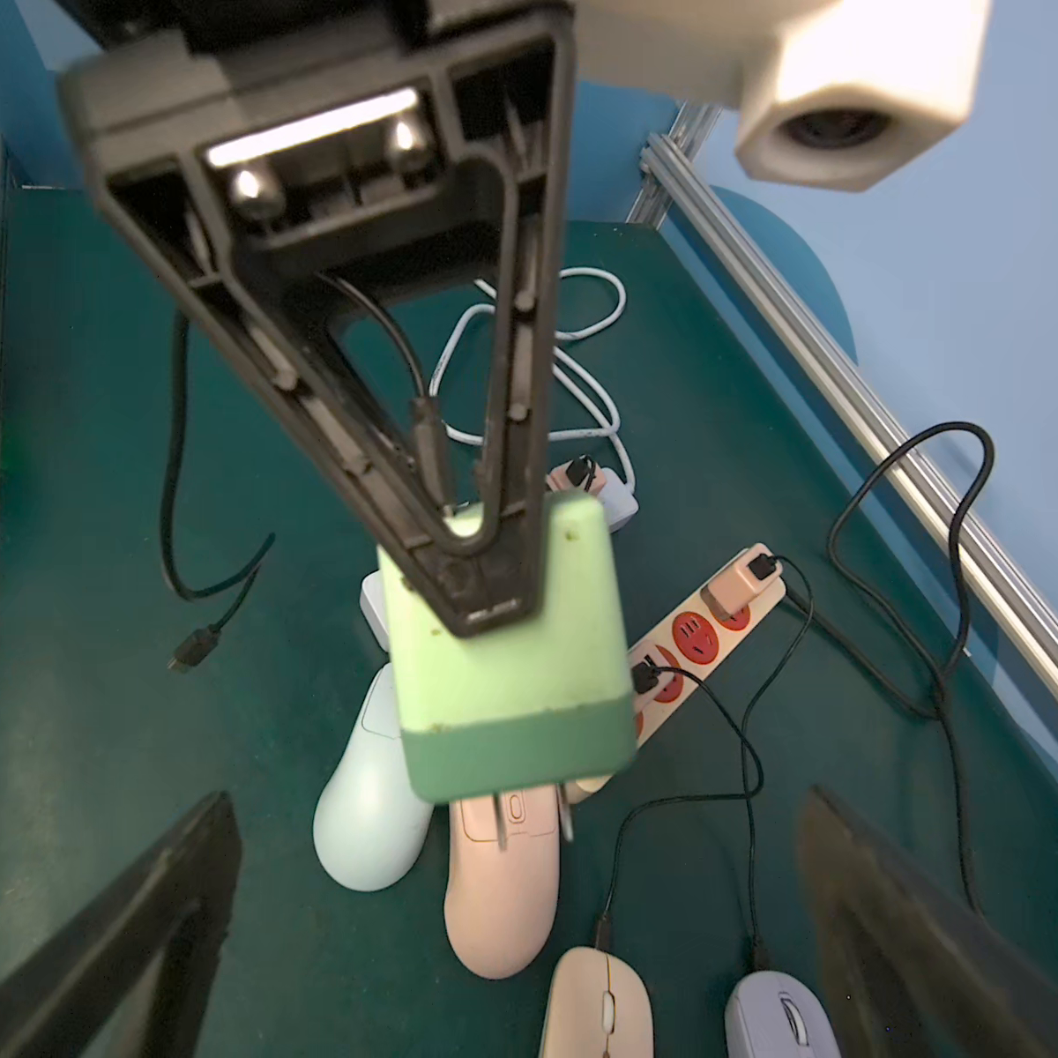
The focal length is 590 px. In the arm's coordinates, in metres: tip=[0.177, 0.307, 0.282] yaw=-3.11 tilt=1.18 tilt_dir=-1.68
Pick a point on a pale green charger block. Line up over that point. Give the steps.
Pale green charger block: at (507, 660)
Where the gripper would land: (328, 972)
Offset right in the image ≈ -0.001 m
Offset up in the image ≈ 0.028 m
Image right, in the arm's axes = (cos(yaw), sin(yaw)) = (cos(-3.11), sin(-3.11)) = (-1.000, -0.032)
Image up, in the arm's axes = (-sin(yaw), cos(yaw)) = (0.032, -1.000)
Move = offset right × image right + offset up × image up = -0.001 × (-1.000, -0.032) + 0.028 × (0.032, -1.000) = (0.002, -0.028) m
New position = tip + move = (0.177, 0.307) + (0.002, -0.028) = (0.179, 0.279) m
Distance to move = √(0.002² + (-0.028)²) = 0.028 m
Lined up to begin with (within 0.02 m)? 0.028 ≥ 0.02, so no
